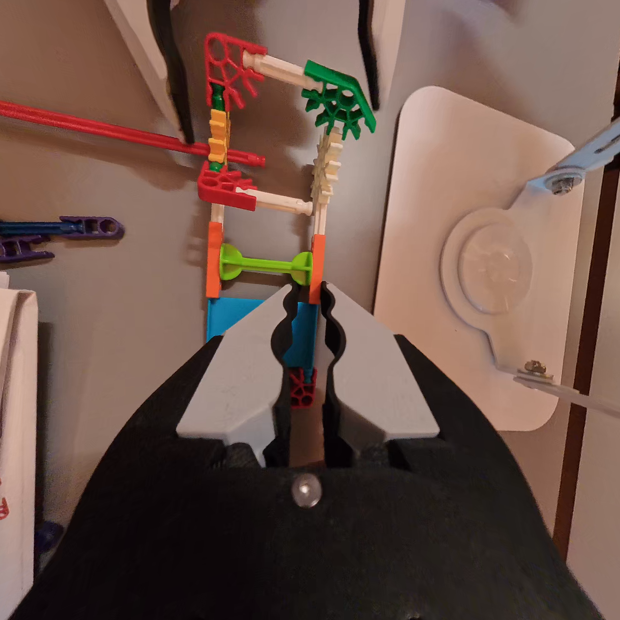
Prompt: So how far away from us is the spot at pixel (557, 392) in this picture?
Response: around 14.3 centimeters

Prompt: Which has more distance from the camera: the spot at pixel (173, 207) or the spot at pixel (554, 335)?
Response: the spot at pixel (554, 335)

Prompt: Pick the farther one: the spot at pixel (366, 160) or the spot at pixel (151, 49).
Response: the spot at pixel (366, 160)

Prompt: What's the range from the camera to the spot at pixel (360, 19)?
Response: around 9.8 centimeters

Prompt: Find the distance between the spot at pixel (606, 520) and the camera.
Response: around 22.6 centimeters

